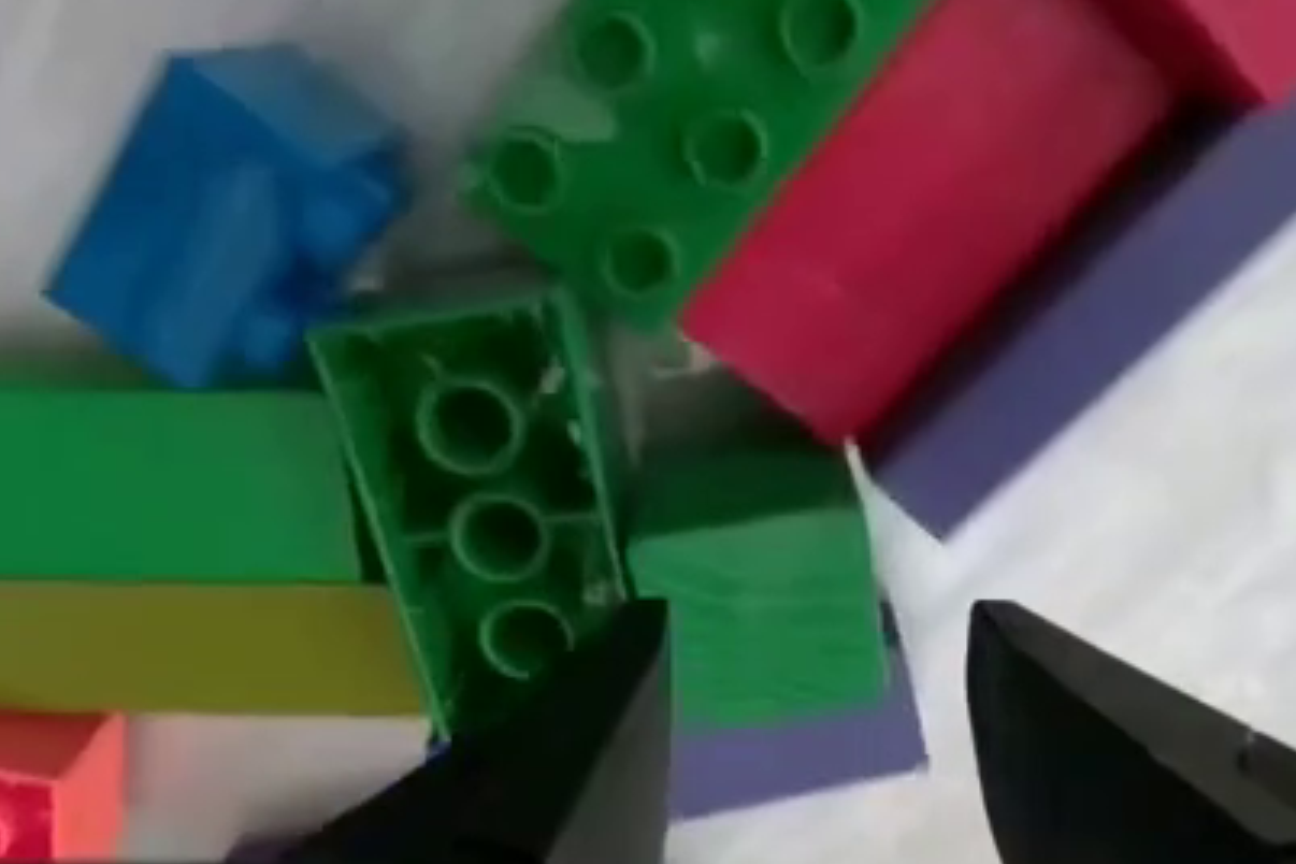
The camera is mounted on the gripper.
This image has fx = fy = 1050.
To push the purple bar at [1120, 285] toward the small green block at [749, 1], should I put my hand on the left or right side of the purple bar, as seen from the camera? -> right
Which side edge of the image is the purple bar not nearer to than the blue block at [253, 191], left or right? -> left
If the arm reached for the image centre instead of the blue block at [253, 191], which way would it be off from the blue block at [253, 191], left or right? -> right
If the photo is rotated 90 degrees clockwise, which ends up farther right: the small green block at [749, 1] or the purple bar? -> the small green block
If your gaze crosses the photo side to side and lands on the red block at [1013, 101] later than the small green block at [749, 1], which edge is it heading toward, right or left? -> right
